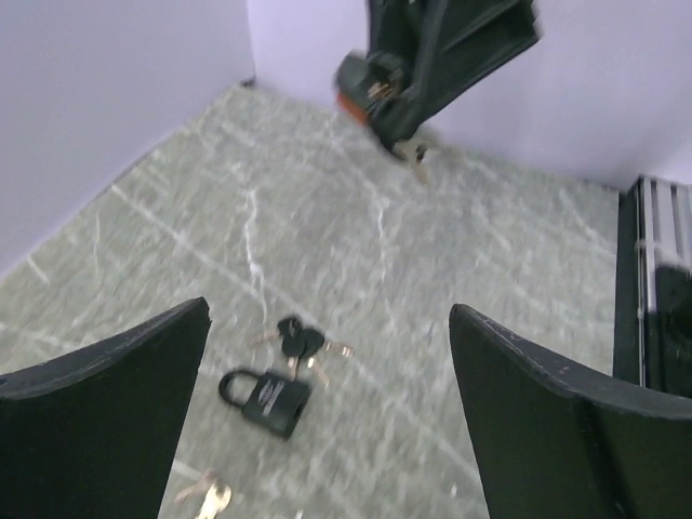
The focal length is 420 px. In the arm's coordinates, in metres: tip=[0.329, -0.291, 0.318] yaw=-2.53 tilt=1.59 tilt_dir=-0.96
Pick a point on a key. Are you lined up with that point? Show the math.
Key: at (217, 500)
Where the gripper would land, going straight down: (334, 498)
Gap right in the picture: about -0.104 m
Gap up in the picture: about -0.004 m
Picture right, in the arm's axes = (cos(yaw), sin(yaw)) = (cos(-2.53), sin(-2.53)) = (-0.819, -0.574)
Picture up, in the arm's axes = (-sin(yaw), cos(yaw)) = (0.574, -0.819)
Move = gap right * picture right + gap up * picture up = -0.104 * (-0.819, -0.574) + (-0.004) * (0.574, -0.819) = (0.083, 0.063) m
Goal = tip + move = (0.329, -0.291) + (0.083, 0.063) = (0.412, -0.228) m
Distance to move = sqrt(0.083^2 + 0.063^2) = 0.104 m
Lined up (within 0.02 m)? 0.104 >= 0.02, so no
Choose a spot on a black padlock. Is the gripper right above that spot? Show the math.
Black padlock: at (277, 400)
Where the gripper would land, going straight down: (334, 498)
Gap right in the picture: about -0.057 m
Gap up in the picture: about 0.078 m
Picture right, in the arm's axes = (cos(yaw), sin(yaw)) = (cos(-2.53), sin(-2.53)) = (-0.819, -0.574)
Picture up, in the arm's axes = (-sin(yaw), cos(yaw)) = (0.574, -0.819)
Move = gap right * picture right + gap up * picture up = -0.057 * (-0.819, -0.574) + 0.078 * (0.574, -0.819) = (0.091, -0.031) m
Goal = tip + move = (0.329, -0.291) + (0.091, -0.031) = (0.420, -0.322) m
Distance to move = sqrt(0.091^2 + (-0.031)^2) = 0.096 m
Lined up (within 0.02 m)? 0.096 >= 0.02, so no
